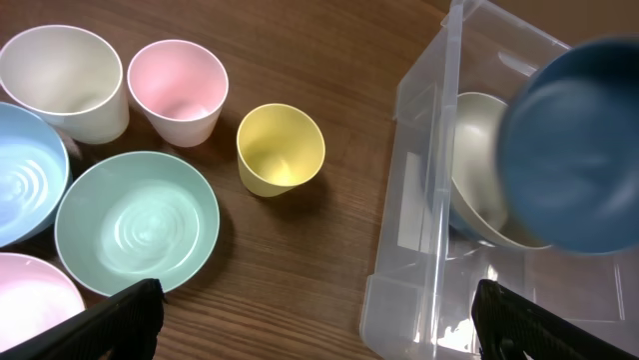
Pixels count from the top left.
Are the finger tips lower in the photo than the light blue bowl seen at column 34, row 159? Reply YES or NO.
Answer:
YES.
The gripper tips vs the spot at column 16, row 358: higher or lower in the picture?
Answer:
The gripper tips are higher in the picture.
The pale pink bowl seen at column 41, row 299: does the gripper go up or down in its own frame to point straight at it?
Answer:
For pointing at the pale pink bowl seen at column 41, row 299, the required vertical shift in the gripper frame is down.
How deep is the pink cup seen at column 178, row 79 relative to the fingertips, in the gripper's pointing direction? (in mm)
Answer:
That'd be 250 millimeters.
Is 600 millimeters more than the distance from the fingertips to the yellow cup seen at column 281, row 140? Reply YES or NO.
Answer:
YES
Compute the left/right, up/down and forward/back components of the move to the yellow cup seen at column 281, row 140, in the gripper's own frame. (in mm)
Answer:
Measured from the fingertips in the gripper frame, the yellow cup seen at column 281, row 140 lies 40 millimeters to the left, 39 millimeters down and 249 millimeters forward.
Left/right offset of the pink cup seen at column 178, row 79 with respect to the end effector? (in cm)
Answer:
13.6 centimeters to the left, approximately.
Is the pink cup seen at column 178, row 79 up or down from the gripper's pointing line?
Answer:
In the gripper's frame, pointing straight at the pink cup seen at column 178, row 79 requires the gripper to move up.
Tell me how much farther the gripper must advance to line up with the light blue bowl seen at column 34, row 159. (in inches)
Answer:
Around 7.6 inches to go.
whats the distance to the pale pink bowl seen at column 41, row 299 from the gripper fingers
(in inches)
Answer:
11.2 inches, roughly.
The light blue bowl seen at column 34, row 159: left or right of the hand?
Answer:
Looks like left.
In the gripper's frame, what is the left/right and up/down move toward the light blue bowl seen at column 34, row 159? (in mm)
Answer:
The gripper should go 254 millimeters to the left and 37 millimeters down.
